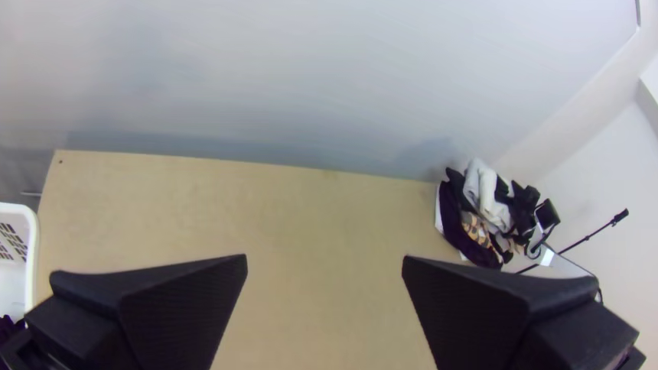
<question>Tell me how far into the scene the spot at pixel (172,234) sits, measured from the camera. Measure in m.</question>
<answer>Approximately 0.353 m</answer>
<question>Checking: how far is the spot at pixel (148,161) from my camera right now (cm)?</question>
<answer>Approximately 38.8 cm</answer>
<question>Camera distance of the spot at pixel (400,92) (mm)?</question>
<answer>Approximately 604 mm</answer>
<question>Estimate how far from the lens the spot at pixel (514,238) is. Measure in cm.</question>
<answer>Approximately 57.1 cm</answer>
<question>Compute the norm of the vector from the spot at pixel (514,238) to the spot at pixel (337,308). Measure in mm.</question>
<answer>Approximately 512 mm</answer>
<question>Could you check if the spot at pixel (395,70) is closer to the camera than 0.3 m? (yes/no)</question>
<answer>No</answer>
